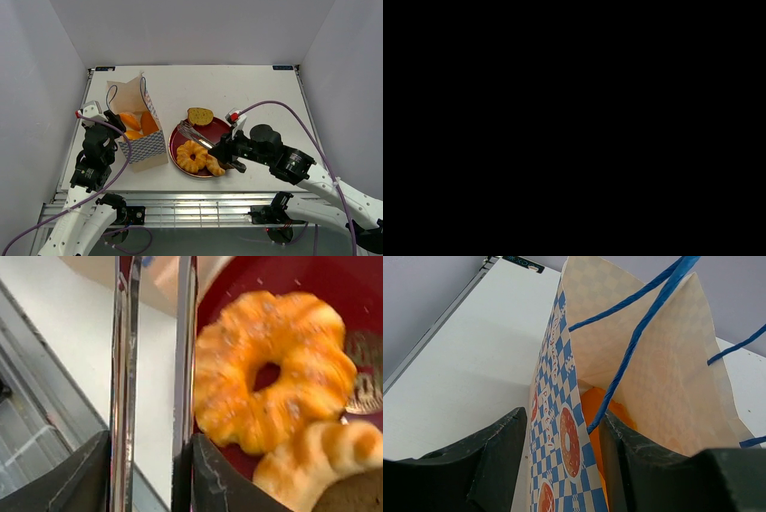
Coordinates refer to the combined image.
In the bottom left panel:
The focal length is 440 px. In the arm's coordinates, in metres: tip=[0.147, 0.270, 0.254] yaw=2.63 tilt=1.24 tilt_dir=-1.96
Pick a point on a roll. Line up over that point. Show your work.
Roll: pixel (319, 456)
Going straight down, the gripper lands at: (255, 503)
Error right in the picture ≈ 0.054 m
Error up in the picture ≈ 0.024 m
Picture right, in the arm's axes = (cos(yaw), sin(yaw)) = (cos(2.63), sin(2.63)) = (-0.872, 0.490)
Picture up, in the arm's axes = (-sin(yaw), cos(yaw)) = (-0.490, -0.872)
Move = error right × picture right + error up × picture up = 0.054 × (-0.872, 0.490) + 0.024 × (-0.490, -0.872) = (-0.059, 0.006) m
New position = tip + move = (0.147, 0.270) + (-0.059, 0.006) = (0.088, 0.276) m
Distance to move = √((-0.059)² + 0.006²) = 0.059 m
Already lined up (within 0.02 m)? 0.059 ≥ 0.02, so no
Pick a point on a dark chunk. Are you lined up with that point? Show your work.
Dark chunk: pixel (370, 495)
Going straight down, the gripper lands at: (255, 503)
Error right in the picture ≈ 0.083 m
Error up in the picture ≈ -0.001 m
Picture right, in the arm's axes = (cos(yaw), sin(yaw)) = (cos(2.63), sin(2.63)) = (-0.872, 0.490)
Picture up, in the arm's axes = (-sin(yaw), cos(yaw)) = (-0.490, -0.872)
Move = error right × picture right + error up × picture up = 0.083 × (-0.872, 0.490) + (-0.001) × (-0.490, -0.872) = (-0.072, 0.042) m
New position = tip + move = (0.147, 0.270) + (-0.072, 0.042) = (0.075, 0.312) m
Distance to move = √((-0.072)² + 0.042²) = 0.083 m
Lined up (within 0.02 m)? 0.083 ≥ 0.02, so no
